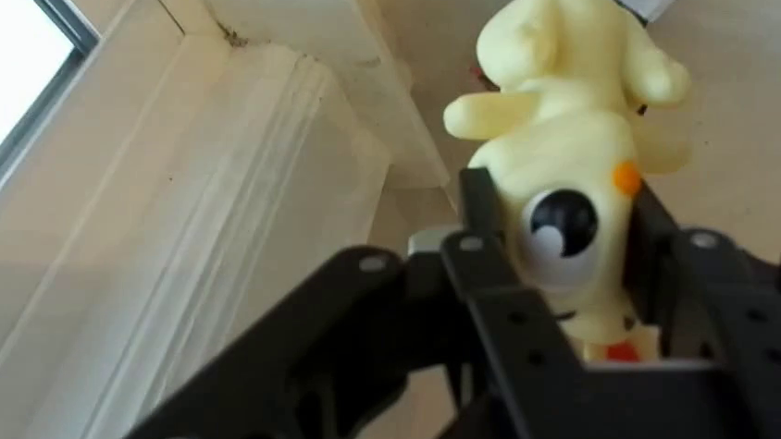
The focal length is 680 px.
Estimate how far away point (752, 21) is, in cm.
37.9
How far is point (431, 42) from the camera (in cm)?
43.7
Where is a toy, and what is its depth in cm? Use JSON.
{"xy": [579, 69], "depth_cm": 16.7}
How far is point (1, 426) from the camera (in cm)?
24.2
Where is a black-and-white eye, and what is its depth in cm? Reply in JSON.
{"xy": [559, 217], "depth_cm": 14.5}
